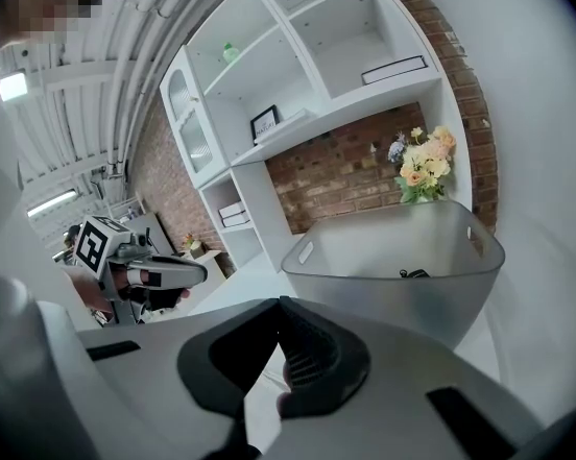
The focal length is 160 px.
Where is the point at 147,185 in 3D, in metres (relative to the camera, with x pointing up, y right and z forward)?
(0.679, -2.187, 1.885)

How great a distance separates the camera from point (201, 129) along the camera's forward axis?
0.537m

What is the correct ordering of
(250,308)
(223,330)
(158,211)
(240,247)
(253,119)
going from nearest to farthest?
(223,330)
(250,308)
(253,119)
(240,247)
(158,211)

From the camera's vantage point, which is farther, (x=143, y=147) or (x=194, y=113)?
(x=143, y=147)

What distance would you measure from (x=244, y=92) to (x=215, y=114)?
188 mm

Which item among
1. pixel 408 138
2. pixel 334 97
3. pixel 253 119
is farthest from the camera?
pixel 253 119

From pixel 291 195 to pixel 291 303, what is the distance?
0.781m

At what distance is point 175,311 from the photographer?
1900 millimetres

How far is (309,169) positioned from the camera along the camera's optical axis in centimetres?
73.2

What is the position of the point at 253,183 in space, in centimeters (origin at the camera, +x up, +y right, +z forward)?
(20.3, -15.1, 65.3)

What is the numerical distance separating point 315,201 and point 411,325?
0.676 meters

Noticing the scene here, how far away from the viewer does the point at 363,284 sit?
0.201m

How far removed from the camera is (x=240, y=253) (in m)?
0.886

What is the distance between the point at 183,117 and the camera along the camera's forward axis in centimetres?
53.5

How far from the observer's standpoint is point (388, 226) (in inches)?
15.06

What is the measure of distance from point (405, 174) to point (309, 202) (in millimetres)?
507

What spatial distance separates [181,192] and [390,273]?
1.812 metres

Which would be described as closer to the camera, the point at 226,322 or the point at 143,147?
the point at 226,322

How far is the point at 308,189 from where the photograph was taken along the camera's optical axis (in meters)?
0.786

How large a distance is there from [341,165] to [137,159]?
9.917 ft

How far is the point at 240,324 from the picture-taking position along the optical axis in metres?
0.072

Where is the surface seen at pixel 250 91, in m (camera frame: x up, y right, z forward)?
(0.630, -0.162, 0.556)
